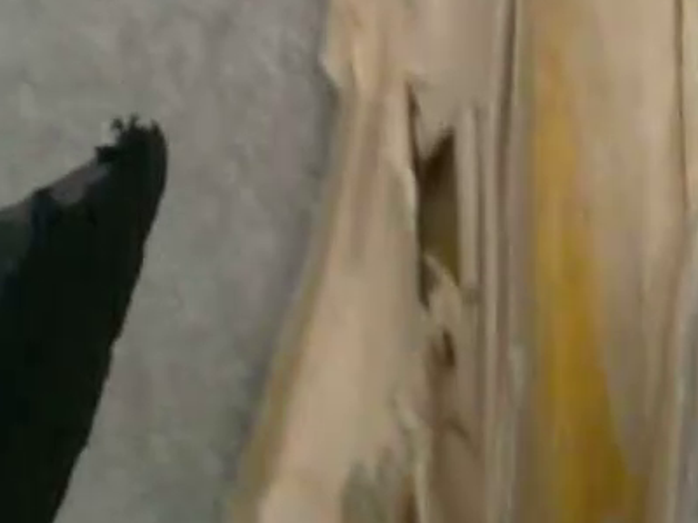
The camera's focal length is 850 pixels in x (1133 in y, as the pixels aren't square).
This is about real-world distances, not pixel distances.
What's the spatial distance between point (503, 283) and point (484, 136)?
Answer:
20 millimetres
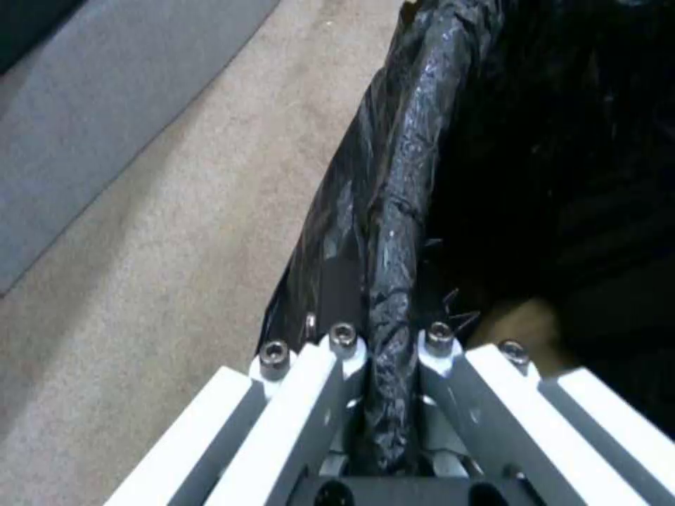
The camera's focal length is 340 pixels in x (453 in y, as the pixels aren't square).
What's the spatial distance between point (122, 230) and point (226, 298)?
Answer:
175 millimetres
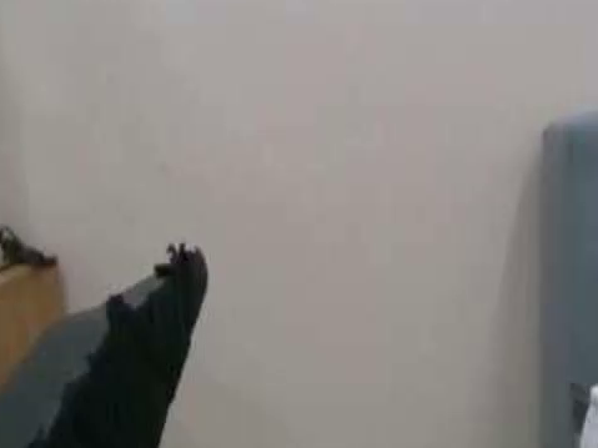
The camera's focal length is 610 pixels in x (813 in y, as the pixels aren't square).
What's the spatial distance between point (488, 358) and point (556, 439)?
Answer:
164 millimetres
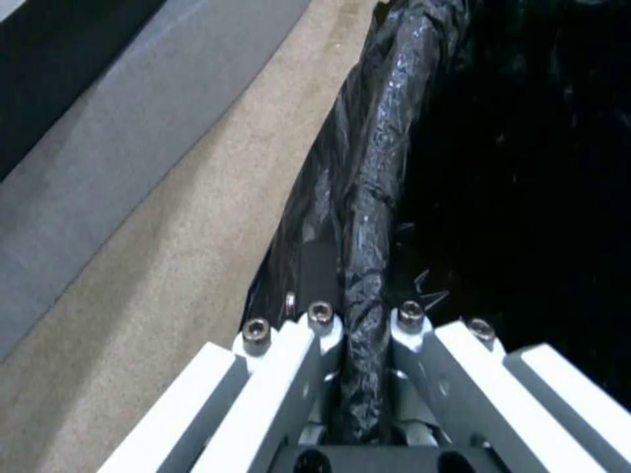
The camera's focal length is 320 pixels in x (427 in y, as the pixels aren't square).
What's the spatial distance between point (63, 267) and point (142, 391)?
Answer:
176 millimetres
